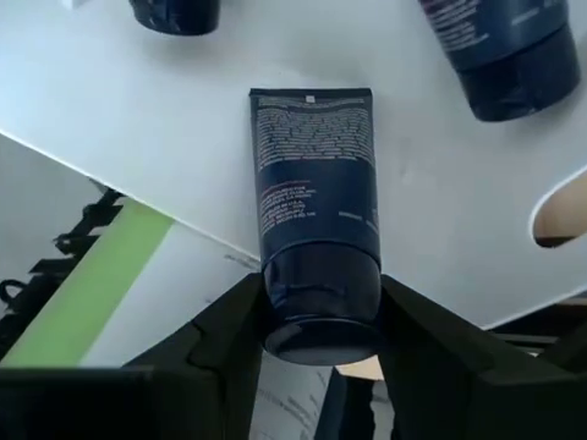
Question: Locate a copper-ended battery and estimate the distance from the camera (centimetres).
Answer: not in this picture

